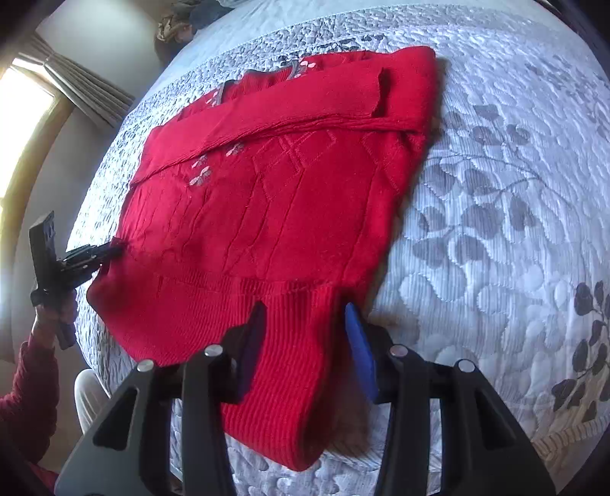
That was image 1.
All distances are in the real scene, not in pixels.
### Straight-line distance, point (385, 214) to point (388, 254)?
0.026 m

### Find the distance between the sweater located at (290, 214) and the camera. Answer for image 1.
0.178 m

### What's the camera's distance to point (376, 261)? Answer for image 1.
0.140 m

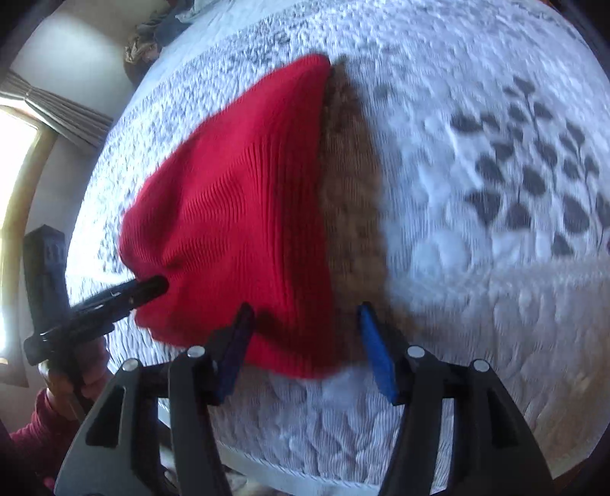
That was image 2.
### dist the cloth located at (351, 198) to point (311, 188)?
0.032 m

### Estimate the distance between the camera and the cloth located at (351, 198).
0.150 m

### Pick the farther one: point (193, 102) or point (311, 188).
Point (193, 102)

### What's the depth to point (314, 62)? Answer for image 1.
0.250 m

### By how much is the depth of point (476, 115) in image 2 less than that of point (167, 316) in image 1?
0.074 m

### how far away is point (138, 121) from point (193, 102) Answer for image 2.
0.328 m

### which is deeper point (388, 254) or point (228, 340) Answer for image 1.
Point (388, 254)

